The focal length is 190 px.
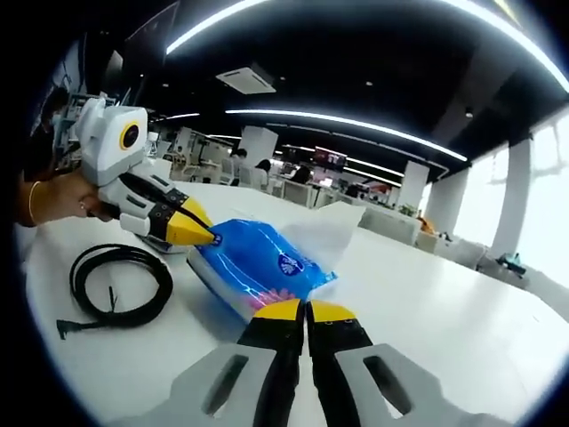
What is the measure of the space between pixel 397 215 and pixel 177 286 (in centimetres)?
113.6

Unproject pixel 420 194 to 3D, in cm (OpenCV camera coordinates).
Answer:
(330.7, -63.0, 450.3)

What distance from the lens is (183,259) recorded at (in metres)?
0.231

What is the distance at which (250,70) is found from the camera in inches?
99.53

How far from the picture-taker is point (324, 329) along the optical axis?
76 mm

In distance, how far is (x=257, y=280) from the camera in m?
0.146

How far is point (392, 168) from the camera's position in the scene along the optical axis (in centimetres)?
489.5

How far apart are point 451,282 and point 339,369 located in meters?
0.640

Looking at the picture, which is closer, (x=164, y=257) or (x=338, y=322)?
(x=338, y=322)

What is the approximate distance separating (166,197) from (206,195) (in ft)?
1.856

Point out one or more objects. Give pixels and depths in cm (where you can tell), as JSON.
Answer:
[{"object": "white table", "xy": [444, 311], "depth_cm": 26.3}, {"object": "coiled black cable", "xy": [120, 285]}]

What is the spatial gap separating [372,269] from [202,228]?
37.9 centimetres

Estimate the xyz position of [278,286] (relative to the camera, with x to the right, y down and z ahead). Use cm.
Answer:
(-1.7, 5.4, 13.8)

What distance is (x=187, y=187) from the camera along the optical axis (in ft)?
2.342

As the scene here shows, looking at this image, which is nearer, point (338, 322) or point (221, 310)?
point (338, 322)

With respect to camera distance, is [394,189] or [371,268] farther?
[394,189]

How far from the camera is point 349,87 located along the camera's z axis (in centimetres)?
298.9

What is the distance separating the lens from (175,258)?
224 millimetres
